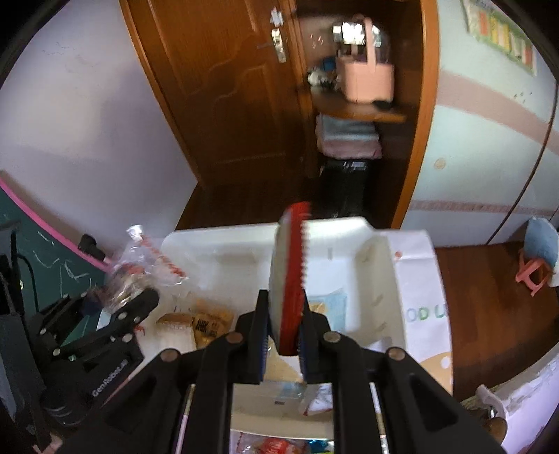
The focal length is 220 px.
real distance the point at (116, 128) to the point at (240, 104) - 28 inches
can see the flat red packet - YES
depth of the point at (125, 277) - 6 inches
